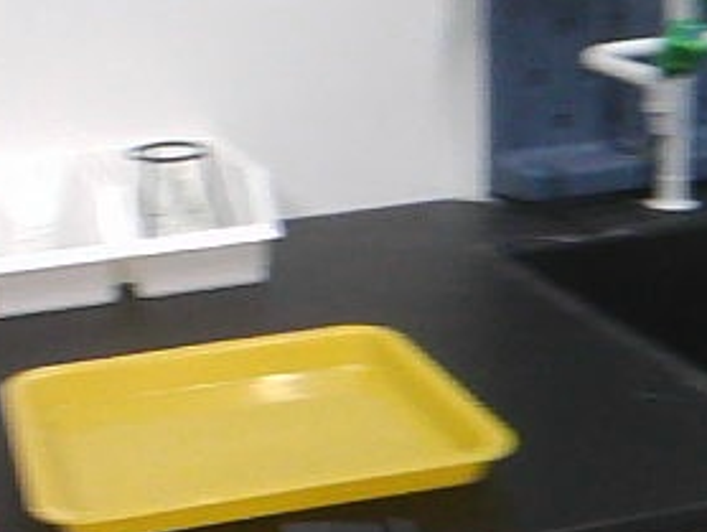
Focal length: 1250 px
Query: Distance of the surface at 212,19 from the lens?
Result: About 142 cm
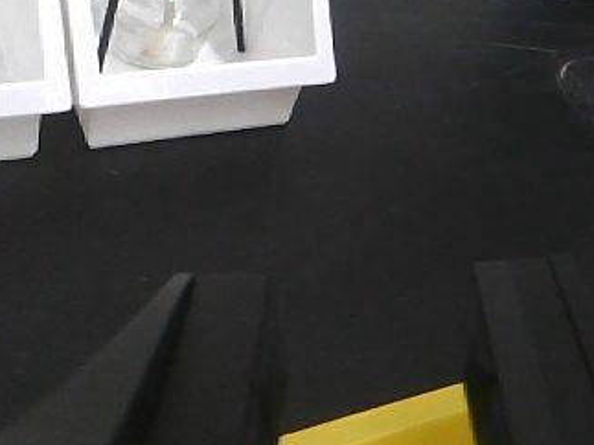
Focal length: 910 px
Query: Distance of the surface at 83,48 from the lens?
Result: About 49 cm
